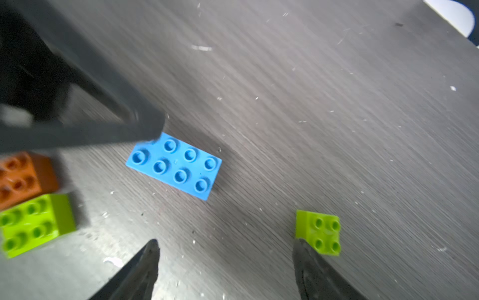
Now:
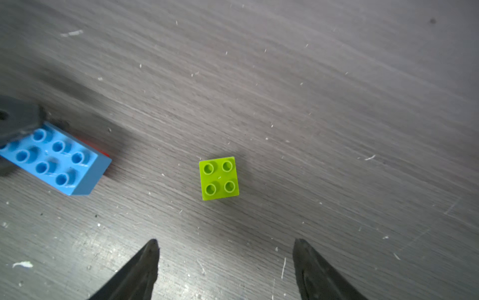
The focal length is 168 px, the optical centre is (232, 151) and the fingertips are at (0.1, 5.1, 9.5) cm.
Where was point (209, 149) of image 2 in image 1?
[306, 198]
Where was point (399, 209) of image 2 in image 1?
out of view
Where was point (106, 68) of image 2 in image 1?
[226, 90]
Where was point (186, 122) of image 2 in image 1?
[289, 164]
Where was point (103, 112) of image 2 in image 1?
[217, 131]
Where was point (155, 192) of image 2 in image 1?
[251, 224]
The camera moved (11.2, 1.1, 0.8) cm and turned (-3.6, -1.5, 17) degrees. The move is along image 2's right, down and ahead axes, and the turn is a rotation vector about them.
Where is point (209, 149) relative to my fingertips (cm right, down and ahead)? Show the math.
Match in image 1: (306, 198)
Lens distortion: small
Without the rotation = (306, 198) rotated by (3.6, 1.5, -17) degrees = (319, 163)
Parallax in x = 319 - 209 = 110 px
Pixels from centre = 319 - 232 = 87 px
Depth = (focal length * move right - pixels from centre * move ahead) / parallax = (168 * 11.2 - 87 * 0.8) / 110 = (1881.6 - 69.6) / 110 = 1812 / 110 = 16.5 cm
Right of the camera = (x - centre x) * depth / focal length = (209 - 232) * 16.5 / 168 = -2.3 cm
Down from the camera = (y - centre y) * depth / focal length = (149 - 151) * 16.5 / 168 = -0.2 cm
Offset = (right, down, depth) - fingertips = (-2.3, -0.2, 16.5) - (0.1, 5.1, 9.5) = (-2.4, -5.3, 7.0) cm
Is that point where the fingertips would close? no
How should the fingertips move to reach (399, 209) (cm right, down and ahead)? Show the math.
Match in image 1: out of view, so can't triangulate
Estimated depth ≈ 15.9 cm
Right of the camera ≈ 15.9 cm
Down from the camera ≈ 5.2 cm
Offset = (right, down, depth) - fingertips = (15.9, 5.2, 15.9) - (0.1, 5.1, 9.5) = (15.8, 0.1, 6.4) cm
Is that point where the fingertips would close? no
